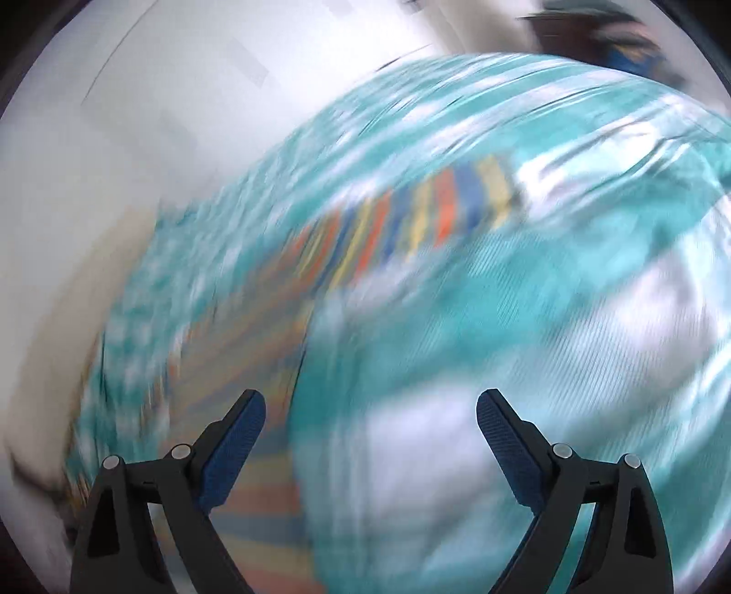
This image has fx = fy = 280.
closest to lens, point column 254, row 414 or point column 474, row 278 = point column 254, row 414
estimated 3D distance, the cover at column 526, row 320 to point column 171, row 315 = 911 mm
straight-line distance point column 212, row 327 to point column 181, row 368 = 120 mm
